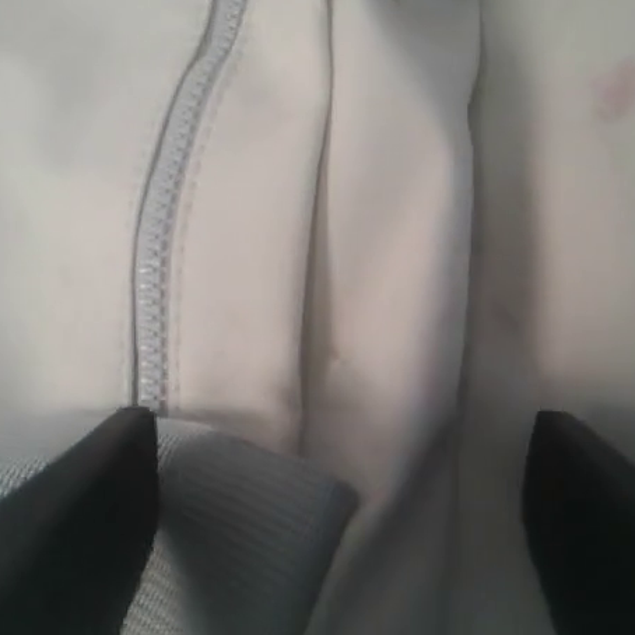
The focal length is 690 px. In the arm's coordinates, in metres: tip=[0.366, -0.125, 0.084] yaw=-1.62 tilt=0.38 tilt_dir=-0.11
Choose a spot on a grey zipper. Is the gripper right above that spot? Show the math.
Grey zipper: at (148, 340)
Spot straight below the gripper: (346, 449)
Offset right in the picture ~ -0.038 m
Offset up in the picture ~ 0.018 m
Picture right, in the arm's axes = (cos(yaw), sin(yaw)) = (cos(-1.62), sin(-1.62)) = (-0.049, -0.999)
Picture up, in the arm's axes = (-sin(yaw), cos(yaw)) = (0.999, -0.049)
Move = offset right * picture right + offset up * picture up = -0.038 * (-0.049, -0.999) + 0.018 * (0.999, -0.049) = (0.020, 0.037) m
New position = tip + move = (0.366, -0.125) + (0.020, 0.037) = (0.386, -0.088) m
Length of the move = sqrt(0.020**2 + 0.037**2) = 0.042 m
Lined up (within 0.02 m)? 0.042 >= 0.02, so no
